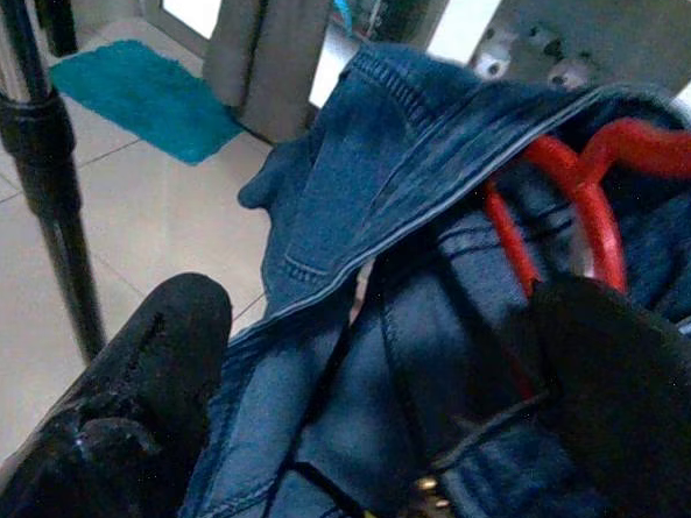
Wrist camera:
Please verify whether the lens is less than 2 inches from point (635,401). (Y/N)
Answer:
N.
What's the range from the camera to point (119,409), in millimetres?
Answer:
Roughly 61 millimetres.
